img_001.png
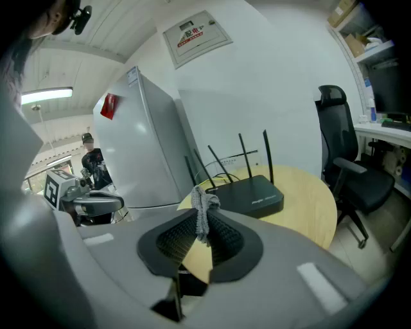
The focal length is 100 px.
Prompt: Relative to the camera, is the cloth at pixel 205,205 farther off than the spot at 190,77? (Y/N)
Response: N

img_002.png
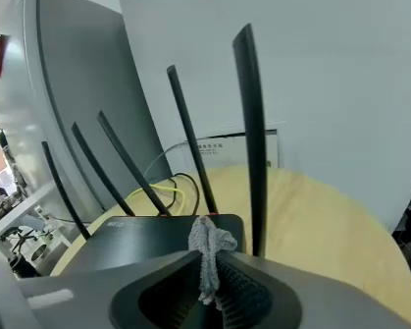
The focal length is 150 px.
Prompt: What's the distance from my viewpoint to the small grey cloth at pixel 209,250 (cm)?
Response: 10.0 cm

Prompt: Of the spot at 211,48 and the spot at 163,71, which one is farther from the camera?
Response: The spot at 163,71

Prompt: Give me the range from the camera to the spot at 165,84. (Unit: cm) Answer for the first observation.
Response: 82.8 cm

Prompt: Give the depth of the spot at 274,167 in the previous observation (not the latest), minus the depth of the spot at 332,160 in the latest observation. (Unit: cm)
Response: 12.7 cm

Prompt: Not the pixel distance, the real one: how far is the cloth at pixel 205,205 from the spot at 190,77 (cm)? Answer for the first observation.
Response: 80.5 cm

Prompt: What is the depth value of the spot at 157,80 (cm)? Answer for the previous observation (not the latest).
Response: 83.7 cm

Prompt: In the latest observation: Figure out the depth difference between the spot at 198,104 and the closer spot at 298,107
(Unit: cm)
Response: 10.7 cm

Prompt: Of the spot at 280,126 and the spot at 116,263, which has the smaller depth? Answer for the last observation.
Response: The spot at 116,263

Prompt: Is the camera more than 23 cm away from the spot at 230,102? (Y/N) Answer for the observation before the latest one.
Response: Y

